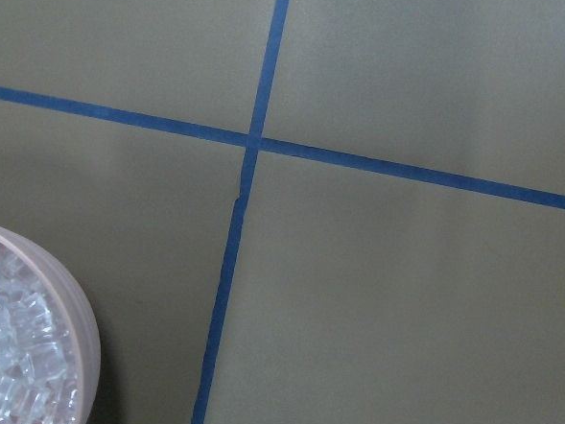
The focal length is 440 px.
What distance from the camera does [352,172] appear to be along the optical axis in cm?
33.9

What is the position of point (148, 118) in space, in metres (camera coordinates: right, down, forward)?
(-0.104, -0.072, 0.344)

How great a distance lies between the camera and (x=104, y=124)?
345 millimetres

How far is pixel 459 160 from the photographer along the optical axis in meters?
0.336

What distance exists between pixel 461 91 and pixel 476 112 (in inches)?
0.76

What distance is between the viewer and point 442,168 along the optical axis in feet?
1.105

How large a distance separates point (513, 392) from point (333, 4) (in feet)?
1.069

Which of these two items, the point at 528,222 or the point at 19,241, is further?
the point at 528,222

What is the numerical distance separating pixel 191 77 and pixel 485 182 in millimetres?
239

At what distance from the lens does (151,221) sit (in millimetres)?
344

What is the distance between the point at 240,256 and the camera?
342 mm

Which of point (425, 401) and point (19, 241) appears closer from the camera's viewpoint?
point (19, 241)

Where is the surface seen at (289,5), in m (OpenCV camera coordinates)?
(0.005, -0.158, 0.340)

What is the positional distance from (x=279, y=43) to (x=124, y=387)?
29.2 centimetres

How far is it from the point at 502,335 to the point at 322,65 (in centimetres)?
24.6

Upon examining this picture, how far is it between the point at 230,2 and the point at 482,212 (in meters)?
0.251

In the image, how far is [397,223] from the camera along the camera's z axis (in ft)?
1.109

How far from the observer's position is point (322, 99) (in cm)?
33.9

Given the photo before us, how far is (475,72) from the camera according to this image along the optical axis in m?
0.336

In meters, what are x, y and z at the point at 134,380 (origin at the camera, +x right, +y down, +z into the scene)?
(-0.115, 0.131, 0.344)
